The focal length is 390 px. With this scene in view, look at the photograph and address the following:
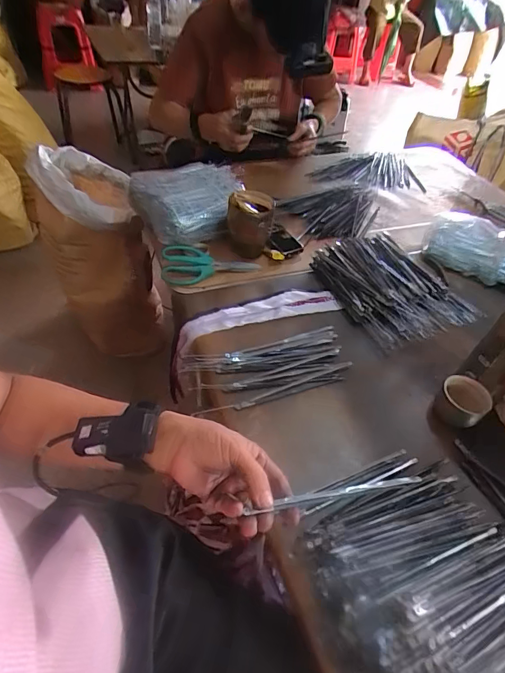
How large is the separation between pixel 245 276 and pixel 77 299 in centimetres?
63.9

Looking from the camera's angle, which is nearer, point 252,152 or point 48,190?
point 48,190

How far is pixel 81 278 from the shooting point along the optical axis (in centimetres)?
108.2

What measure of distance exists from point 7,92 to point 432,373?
176.6 centimetres

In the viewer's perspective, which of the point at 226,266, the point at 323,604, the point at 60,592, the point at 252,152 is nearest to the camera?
the point at 60,592

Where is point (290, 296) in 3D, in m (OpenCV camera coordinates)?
(0.067, -0.069, 0.678)

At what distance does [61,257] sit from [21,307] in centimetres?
80.0

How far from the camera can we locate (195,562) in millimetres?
427

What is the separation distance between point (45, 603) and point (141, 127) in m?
2.151

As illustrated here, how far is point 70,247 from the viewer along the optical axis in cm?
104.3

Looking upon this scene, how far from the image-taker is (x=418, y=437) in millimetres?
528

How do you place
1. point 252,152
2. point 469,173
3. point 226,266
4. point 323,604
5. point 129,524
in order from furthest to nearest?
point 469,173
point 252,152
point 226,266
point 129,524
point 323,604

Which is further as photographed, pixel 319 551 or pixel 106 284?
pixel 106 284

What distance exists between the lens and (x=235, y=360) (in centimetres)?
56.9

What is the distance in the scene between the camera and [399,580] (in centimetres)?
37.9

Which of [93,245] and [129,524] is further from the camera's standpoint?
[93,245]

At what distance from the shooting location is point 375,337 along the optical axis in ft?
2.092

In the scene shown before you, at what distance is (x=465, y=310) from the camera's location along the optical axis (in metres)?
0.676

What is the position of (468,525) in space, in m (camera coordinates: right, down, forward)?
(0.239, 0.210, 0.432)

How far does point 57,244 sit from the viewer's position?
3.419 feet

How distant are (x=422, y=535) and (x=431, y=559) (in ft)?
0.083

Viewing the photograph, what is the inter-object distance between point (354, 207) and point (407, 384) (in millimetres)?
469

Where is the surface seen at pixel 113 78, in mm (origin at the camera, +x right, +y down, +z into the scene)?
(-717, -1332, 2012)
